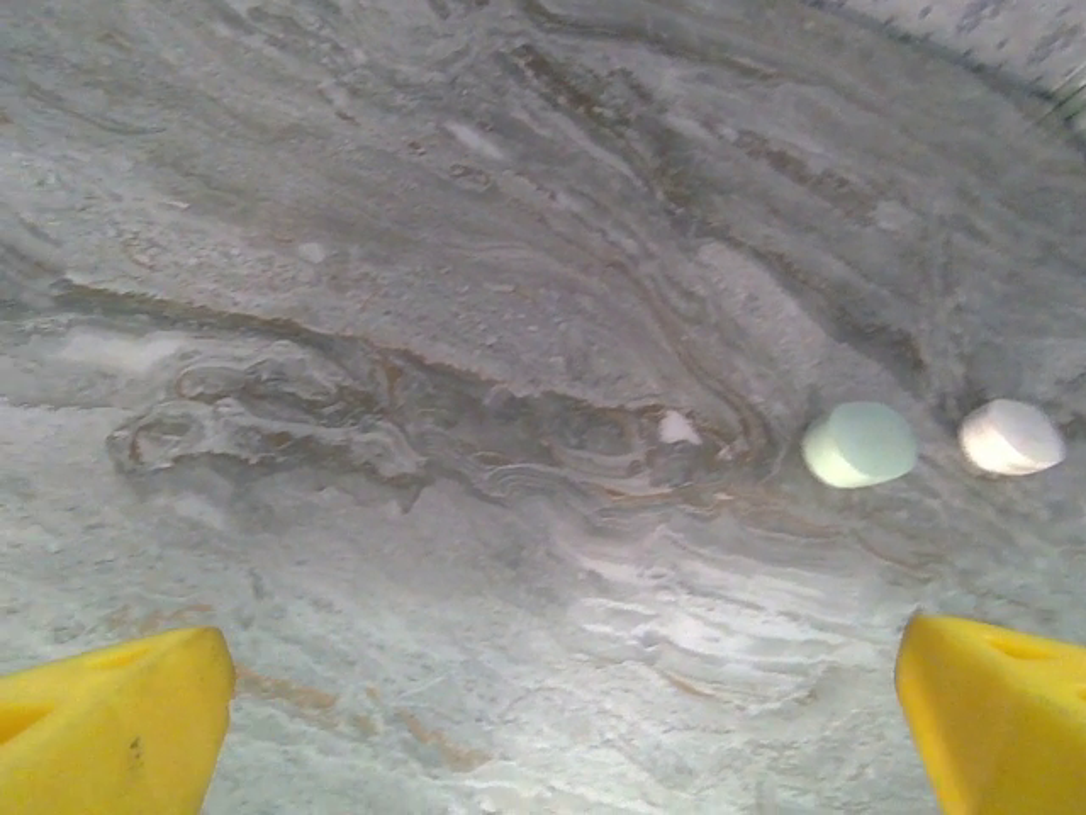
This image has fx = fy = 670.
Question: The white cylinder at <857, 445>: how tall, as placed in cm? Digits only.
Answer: 2.5

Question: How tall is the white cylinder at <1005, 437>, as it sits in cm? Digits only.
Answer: 2.7

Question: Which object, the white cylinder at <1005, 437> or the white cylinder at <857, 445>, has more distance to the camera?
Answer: white cylinder at <1005, 437>

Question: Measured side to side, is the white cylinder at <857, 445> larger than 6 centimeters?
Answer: no

